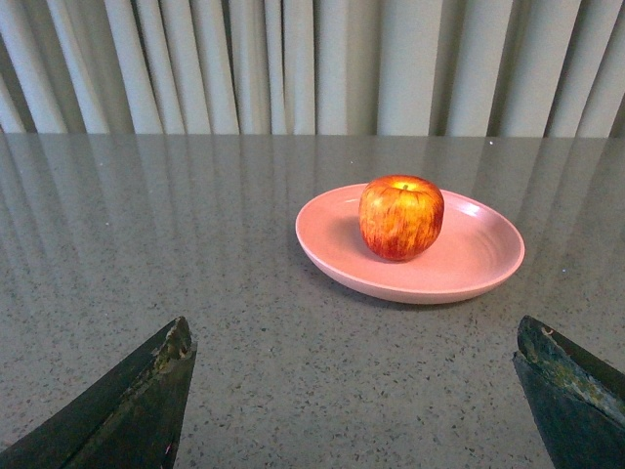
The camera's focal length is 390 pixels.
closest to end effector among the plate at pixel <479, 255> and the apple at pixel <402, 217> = the apple
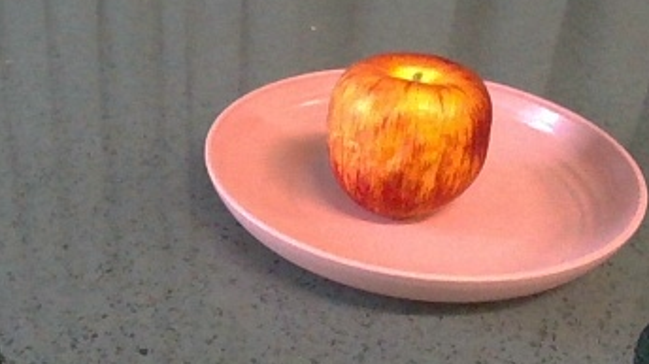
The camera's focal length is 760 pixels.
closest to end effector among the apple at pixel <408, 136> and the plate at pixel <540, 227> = the apple
